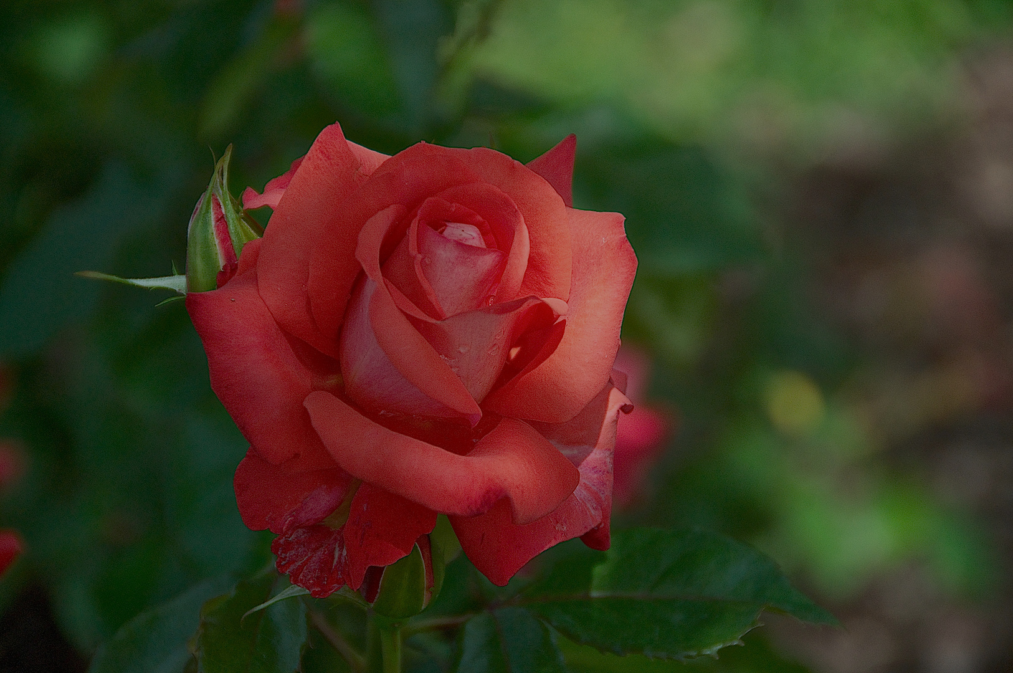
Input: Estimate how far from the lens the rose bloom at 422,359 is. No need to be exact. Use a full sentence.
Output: The rose bloom at 422,359 appears at a camera distance of 23 cm.
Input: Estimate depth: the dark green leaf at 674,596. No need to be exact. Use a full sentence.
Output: The dark green leaf at 674,596 has a depth from the camera of 31 cm.
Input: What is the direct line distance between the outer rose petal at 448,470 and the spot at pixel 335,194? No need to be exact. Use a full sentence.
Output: The real-world distance between the outer rose petal at 448,470 and the spot at pixel 335,194 is approximately 6 cm.
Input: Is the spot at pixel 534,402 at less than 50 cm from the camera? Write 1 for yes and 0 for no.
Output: 1
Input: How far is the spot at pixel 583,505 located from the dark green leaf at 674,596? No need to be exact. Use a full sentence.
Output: A straight line from the spot at pixel 583,505 to the dark green leaf at 674,596 would be 7 cm long.
